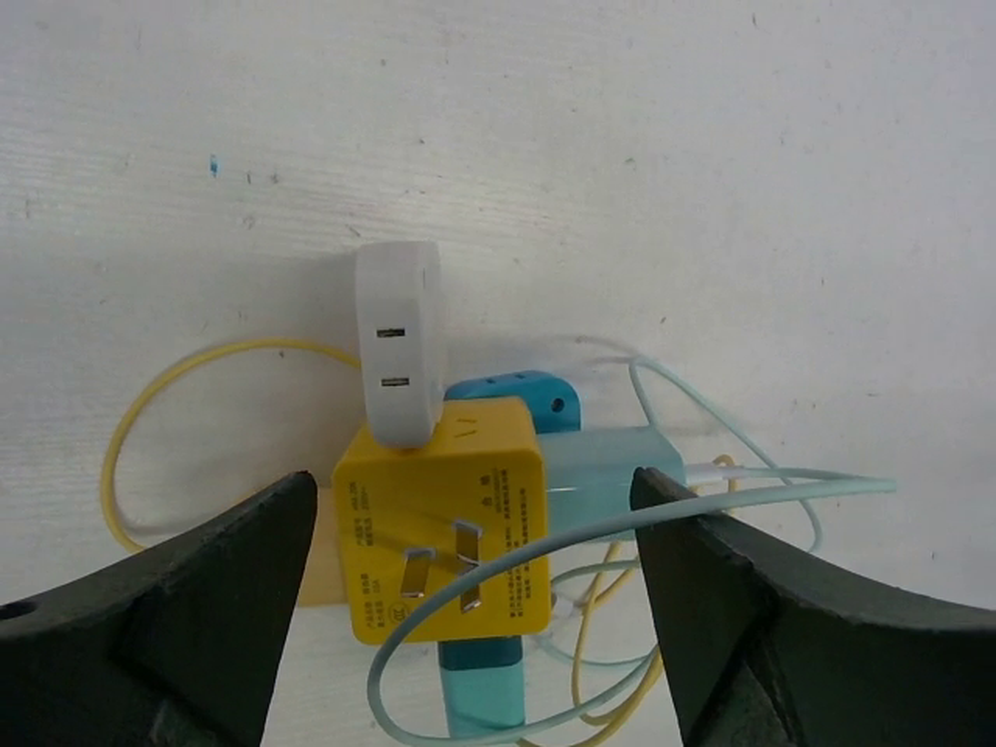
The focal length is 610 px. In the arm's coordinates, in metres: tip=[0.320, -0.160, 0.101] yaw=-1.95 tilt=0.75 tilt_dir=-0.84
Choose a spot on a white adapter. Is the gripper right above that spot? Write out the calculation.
White adapter: at (399, 288)
Spot straight below the gripper: (450, 457)
Offset right in the picture: about -0.014 m
Offset up in the picture: about 0.046 m
Picture right, in the arm's axes = (cos(yaw), sin(yaw)) = (cos(-1.95), sin(-1.95)) = (-0.370, -0.929)
Picture up, in the arm's axes = (-sin(yaw), cos(yaw)) = (0.929, -0.370)
Move = offset right * picture right + offset up * picture up = -0.014 * (-0.370, -0.929) + 0.046 * (0.929, -0.370) = (0.048, -0.004) m
Goal = tip + move = (0.320, -0.160) + (0.048, -0.004) = (0.368, -0.164) m
Length of the move = sqrt(0.048^2 + (-0.004)^2) = 0.048 m
Lined up (within 0.02 m)? 0.048 >= 0.02, so no
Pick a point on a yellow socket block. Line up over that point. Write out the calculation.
Yellow socket block: at (424, 514)
Spot straight below the gripper: (450, 457)
Offset right in the picture: about -0.008 m
Offset up in the picture: about -0.016 m
Picture right, in the arm's axes = (cos(yaw), sin(yaw)) = (cos(-1.95), sin(-1.95)) = (-0.370, -0.929)
Picture up, in the arm's axes = (-sin(yaw), cos(yaw)) = (0.929, -0.370)
Move = offset right * picture right + offset up * picture up = -0.008 * (-0.370, -0.929) + (-0.016) * (0.929, -0.370) = (-0.012, 0.013) m
Goal = tip + move = (0.320, -0.160) + (-0.012, 0.013) = (0.308, -0.147) m
Length of the move = sqrt((-0.012)^2 + 0.013^2) = 0.018 m
Already lined up (within 0.02 m)? 0.018 < 0.02, so yes
